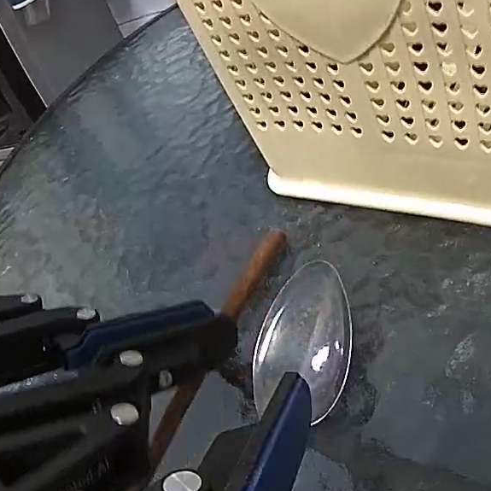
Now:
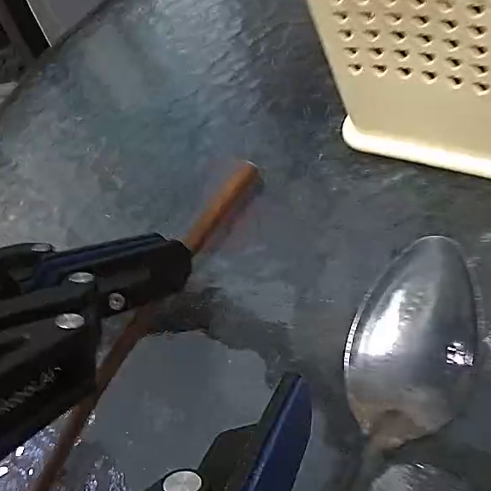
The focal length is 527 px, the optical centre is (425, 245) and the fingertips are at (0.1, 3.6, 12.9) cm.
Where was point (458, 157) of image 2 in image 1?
[359, 193]
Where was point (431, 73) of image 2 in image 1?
[318, 123]
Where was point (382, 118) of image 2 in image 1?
[294, 165]
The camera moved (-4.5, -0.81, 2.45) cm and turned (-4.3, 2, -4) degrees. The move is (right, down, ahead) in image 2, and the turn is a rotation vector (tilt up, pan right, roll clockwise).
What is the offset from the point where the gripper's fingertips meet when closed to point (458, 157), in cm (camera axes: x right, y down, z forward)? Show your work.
Match in image 1: (359, 193)
Lens distortion: small
Corrected for the turn = (359, 193) rotated by (4.3, -2, 4) degrees = (345, 147)
Disparity in x = 345 - 458 = -113 px
Pixels from centre = 345 - 425 = -80 px
Depth = (focal length × move right - pixels from centre × move ahead) / disparity = (527 × (-4.5) - (-80) × 2.45) / (-113) = (-2371.5 - (-196)) / (-113) = -2175.5 / (-113) = 19.3 cm
Right of the camera = (x - centre x) × depth / focal length = (458 - 425) × 19.3 / 527 = 1.2 cm
Down from the camera = (y - centre y) × depth / focal length = (157 - 245) × 19.3 / 527 = -3.2 cm
Offset = (right, down, depth) - fingertips = (1.2, -3.2, 19.3) - (0.1, 3.6, 12.9) = (1.1, -6.8, 6.4) cm
Between the fingers? no
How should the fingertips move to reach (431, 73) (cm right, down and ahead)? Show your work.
Match in image 1: (318, 123)
Lens distortion: small
Corrected for the turn = (318, 123) rotated by (4.3, -2, 4) degrees = (307, 71)
Disparity in x = 307 - 431 = -124 px
Pixels from centre = 307 - 425 = -118 px
Depth = (focal length × move right - pixels from centre × move ahead) / disparity = (527 × (-4.5) - (-118) × 2.45) / (-124) = (-2371.5 - (-289.1)) / (-124) = -2082.4 / (-124) = 16.8 cm
Right of the camera ≈ 0.2 cm
Down from the camera ≈ -5.7 cm
Offset = (right, down, depth) - fingertips = (0.2, -5.7, 16.8) - (0.1, 3.6, 12.9) = (0.1, -9.3, 3.9) cm
Between the fingers? no
